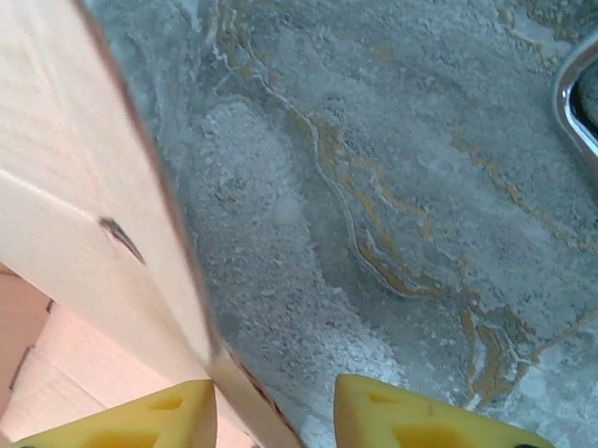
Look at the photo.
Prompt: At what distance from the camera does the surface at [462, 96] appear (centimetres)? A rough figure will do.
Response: 17 cm.

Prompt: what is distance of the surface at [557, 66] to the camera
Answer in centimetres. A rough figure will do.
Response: 16 cm.

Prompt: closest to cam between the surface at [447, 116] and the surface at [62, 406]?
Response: The surface at [447, 116].

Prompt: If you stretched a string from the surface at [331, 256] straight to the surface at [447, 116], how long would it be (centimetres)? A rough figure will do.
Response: 7 cm.

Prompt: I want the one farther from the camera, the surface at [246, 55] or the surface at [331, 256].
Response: The surface at [246, 55].

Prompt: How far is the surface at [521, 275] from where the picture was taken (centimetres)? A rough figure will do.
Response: 15 cm.

